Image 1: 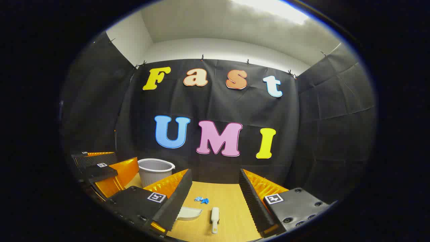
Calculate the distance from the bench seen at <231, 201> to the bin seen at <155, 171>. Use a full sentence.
The Euclidean distance from the bench seen at <231, 201> to the bin seen at <155, 171> measures 49.0 cm.

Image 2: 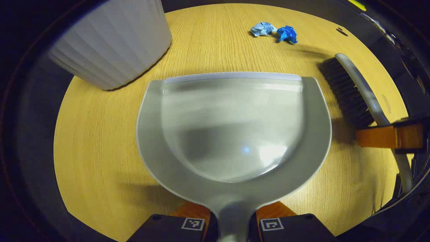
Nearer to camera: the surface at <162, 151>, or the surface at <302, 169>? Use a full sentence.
Of the surface at <302, 169> and the surface at <162, 151>, the one nearer the lens is the surface at <302, 169>.

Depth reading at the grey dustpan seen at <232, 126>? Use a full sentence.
The picture puts the grey dustpan seen at <232, 126> at a depth of 14.3 cm.

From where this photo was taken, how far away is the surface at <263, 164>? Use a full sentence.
The z-distance from the camera to the surface at <263, 164> is 12.6 cm.

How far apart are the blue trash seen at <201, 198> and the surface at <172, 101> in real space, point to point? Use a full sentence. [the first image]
From the blue trash seen at <201, 198> to the surface at <172, 101> it is 86.2 cm.

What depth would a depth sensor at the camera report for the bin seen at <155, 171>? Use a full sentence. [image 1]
The camera is separated from the bin seen at <155, 171> by 41.1 cm.

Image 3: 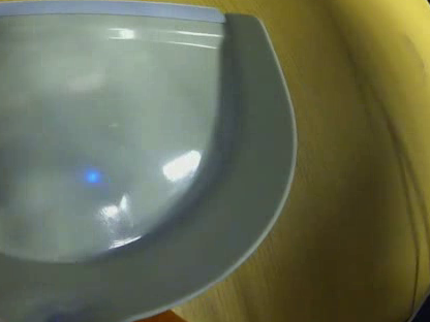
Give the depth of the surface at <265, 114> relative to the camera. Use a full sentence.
The surface at <265, 114> lies at roughly 15.6 cm from the camera.

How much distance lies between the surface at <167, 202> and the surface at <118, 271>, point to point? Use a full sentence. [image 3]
The surface at <167, 202> and the surface at <118, 271> are 4.1 cm apart.

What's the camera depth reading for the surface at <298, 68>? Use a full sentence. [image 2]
The picture puts the surface at <298, 68> at a depth of 16.8 cm.

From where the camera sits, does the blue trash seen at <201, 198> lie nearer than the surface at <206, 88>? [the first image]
yes

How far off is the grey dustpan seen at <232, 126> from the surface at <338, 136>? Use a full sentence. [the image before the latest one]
The 3D distance between the surface at <338, 136> and the grey dustpan seen at <232, 126> comes to 14.3 cm.

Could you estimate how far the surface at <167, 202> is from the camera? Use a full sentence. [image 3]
Seen from the camera, the surface at <167, 202> lies at a depth of 14.7 cm.

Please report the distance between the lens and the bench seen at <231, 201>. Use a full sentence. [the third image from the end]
The camera sees the bench seen at <231, 201> at a depth of 48.7 cm.

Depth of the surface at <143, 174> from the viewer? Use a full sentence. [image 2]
The camera is separated from the surface at <143, 174> by 14.4 cm.

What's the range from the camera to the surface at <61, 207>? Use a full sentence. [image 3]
The depth of the surface at <61, 207> is 12.6 cm.

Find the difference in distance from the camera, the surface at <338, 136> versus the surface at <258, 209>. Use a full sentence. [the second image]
The range offset of the surface at <338, 136> beyond the surface at <258, 209> is 5.2 cm.

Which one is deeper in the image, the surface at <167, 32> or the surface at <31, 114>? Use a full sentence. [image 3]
Between the surface at <167, 32> and the surface at <31, 114>, the one that lies farther from the camera is the surface at <167, 32>.

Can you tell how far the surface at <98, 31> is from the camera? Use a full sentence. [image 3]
The surface at <98, 31> lies at roughly 13.4 cm from the camera.

